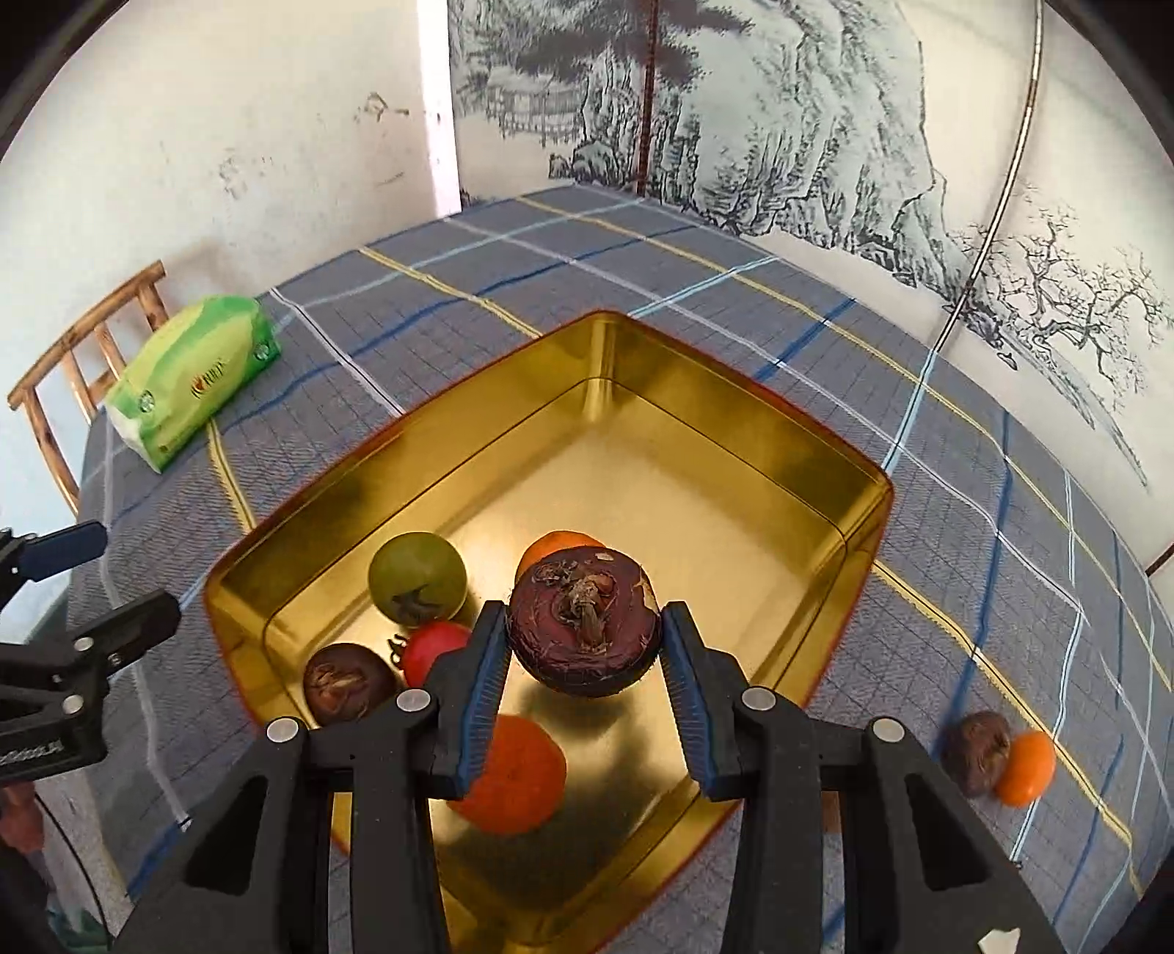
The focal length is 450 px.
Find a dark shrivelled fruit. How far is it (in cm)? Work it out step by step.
Pixel: (585, 617)
Opposite edges: (508, 621), (659, 621)
Size in the image = 659 − 508 = 151 px
Actual size ≈ 3.6 cm
Distance from the camera = focal length × actual size / size in the image = 450 × 3.6 / 151 = 10.7 cm
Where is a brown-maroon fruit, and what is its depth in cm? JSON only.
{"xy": [348, 680], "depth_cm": 13.1}
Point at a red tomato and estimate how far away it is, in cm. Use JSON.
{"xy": [438, 637], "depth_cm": 14.0}
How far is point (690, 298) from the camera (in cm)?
34.0
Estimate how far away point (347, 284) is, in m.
0.344
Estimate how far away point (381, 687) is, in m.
0.135
